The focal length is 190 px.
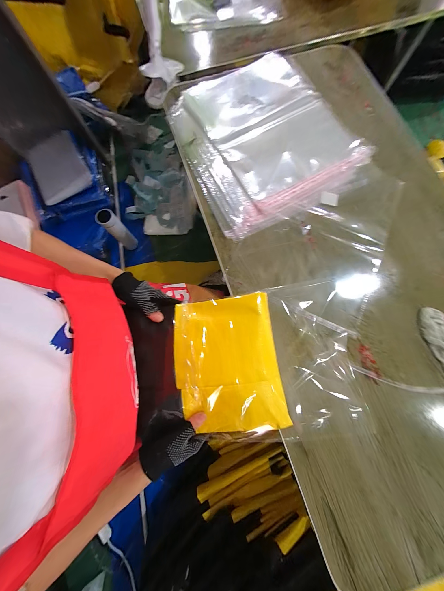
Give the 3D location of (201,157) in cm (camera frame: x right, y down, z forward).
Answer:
(-5.4, -35.8, 50.1)

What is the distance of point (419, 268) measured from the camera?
0.436 meters

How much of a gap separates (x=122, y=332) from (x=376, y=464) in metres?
0.499

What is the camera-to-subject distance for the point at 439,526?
33.1 centimetres

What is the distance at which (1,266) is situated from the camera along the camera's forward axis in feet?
0.535

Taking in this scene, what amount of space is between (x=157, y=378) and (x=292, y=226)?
42.9 centimetres

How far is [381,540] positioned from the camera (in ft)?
1.073

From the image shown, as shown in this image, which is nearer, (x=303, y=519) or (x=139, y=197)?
(x=303, y=519)

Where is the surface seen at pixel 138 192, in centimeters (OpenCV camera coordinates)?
(-43.6, -53.5, 100.8)

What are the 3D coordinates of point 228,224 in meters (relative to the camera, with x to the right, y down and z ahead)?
(0.015, -0.168, 0.454)

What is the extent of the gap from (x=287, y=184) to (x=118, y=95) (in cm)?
125.8

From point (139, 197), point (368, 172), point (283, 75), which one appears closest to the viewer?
point (368, 172)

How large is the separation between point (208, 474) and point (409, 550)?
497 millimetres

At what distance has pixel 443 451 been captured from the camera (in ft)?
1.153

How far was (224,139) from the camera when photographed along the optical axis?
0.504 metres

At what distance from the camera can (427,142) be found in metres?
1.005

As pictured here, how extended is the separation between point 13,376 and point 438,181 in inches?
32.71

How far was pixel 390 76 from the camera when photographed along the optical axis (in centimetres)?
87.8

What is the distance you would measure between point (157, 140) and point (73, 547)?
1.503 metres

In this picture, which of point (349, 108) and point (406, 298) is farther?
point (349, 108)

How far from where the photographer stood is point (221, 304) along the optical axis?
0.357 m

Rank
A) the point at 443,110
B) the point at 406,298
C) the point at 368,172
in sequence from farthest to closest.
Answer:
the point at 443,110 → the point at 368,172 → the point at 406,298
